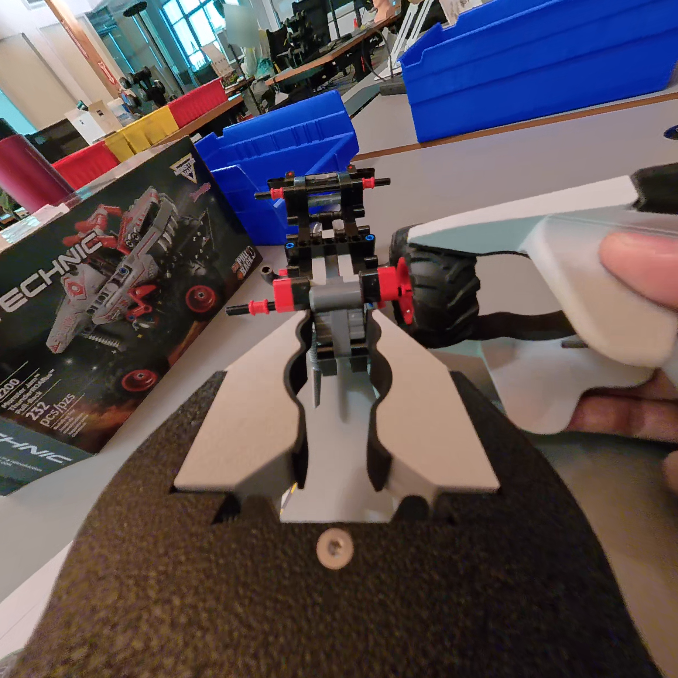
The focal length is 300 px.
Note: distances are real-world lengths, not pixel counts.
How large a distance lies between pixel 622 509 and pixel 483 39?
18.10 inches

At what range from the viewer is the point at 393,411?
0.081 m

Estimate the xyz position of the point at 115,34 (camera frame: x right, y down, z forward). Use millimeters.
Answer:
(-3753, -5090, 5073)

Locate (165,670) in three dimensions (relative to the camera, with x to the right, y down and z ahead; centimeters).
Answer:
(-2.2, 4.3, 3.7)

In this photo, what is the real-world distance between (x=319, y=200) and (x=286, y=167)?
364mm

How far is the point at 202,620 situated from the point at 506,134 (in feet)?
1.656

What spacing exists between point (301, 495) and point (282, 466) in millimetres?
117

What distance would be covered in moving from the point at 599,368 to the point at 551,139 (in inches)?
13.13

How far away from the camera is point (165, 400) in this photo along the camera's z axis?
262mm

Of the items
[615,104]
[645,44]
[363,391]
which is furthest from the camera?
[615,104]

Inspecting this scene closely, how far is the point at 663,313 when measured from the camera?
0.266ft

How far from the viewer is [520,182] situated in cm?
30.0

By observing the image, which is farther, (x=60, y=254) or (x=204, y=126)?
(x=204, y=126)

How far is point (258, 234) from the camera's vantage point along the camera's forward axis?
39.0cm

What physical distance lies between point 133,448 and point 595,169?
0.465 m

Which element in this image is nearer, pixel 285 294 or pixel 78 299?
pixel 285 294

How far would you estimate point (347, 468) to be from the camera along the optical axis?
6.68 inches

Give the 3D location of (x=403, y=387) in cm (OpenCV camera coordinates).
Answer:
(1.9, 1.5, 8.9)

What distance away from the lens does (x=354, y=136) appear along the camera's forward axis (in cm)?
42.7

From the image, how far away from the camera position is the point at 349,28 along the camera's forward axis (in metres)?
4.322

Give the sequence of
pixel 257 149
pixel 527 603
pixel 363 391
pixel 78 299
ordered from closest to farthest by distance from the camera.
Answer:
pixel 527 603 < pixel 363 391 < pixel 78 299 < pixel 257 149

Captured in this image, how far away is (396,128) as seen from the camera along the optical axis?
540 mm

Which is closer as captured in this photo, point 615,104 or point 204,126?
point 615,104
